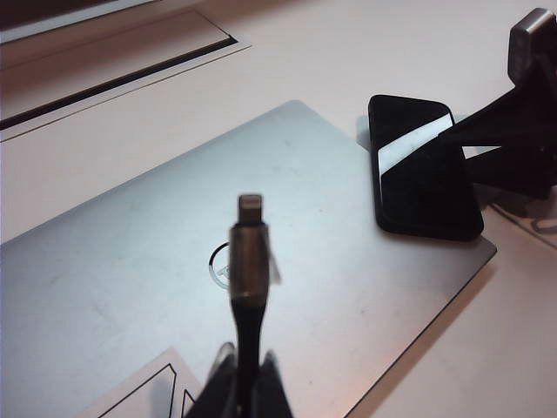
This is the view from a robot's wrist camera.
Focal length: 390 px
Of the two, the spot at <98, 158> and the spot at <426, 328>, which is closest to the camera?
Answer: spot at <426, 328>
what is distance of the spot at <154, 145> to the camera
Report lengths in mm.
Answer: 366
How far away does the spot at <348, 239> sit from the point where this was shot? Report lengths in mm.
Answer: 296
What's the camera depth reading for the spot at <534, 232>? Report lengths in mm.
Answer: 340
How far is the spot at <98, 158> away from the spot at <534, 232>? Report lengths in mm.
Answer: 384
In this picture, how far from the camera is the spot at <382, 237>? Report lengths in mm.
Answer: 300
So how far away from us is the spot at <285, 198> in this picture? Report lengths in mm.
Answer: 315
